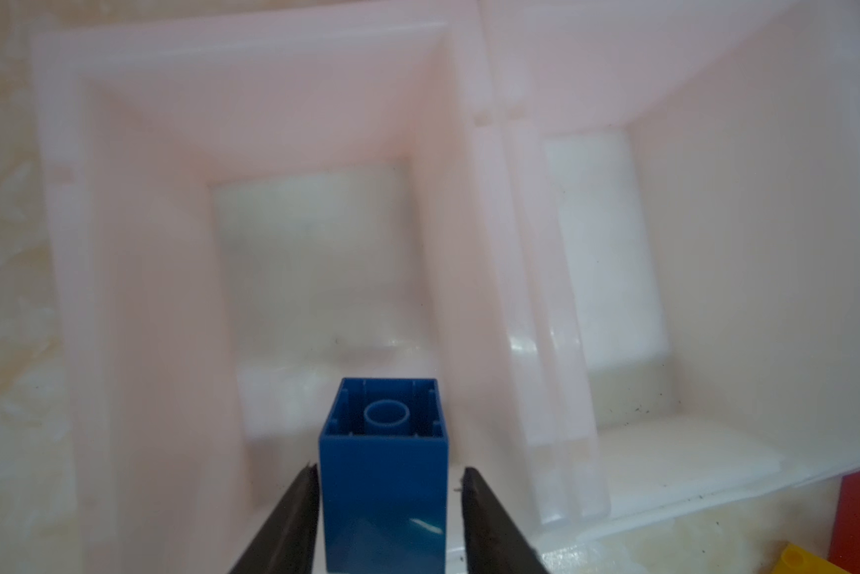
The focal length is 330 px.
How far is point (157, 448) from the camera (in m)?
0.095
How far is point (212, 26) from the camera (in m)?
0.089
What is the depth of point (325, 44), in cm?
9.3
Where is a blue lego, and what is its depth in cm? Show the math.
Position in the image: (384, 492)
Edges: (320, 478), (447, 479)
Apparent span = sqrt((447 - 320)^2 + (479 - 478)^2) = 127 px
Physical span: about 3.4 cm
Depth = focal length * physical span / apparent span = 330 * 3.4 / 127 = 8.8 cm
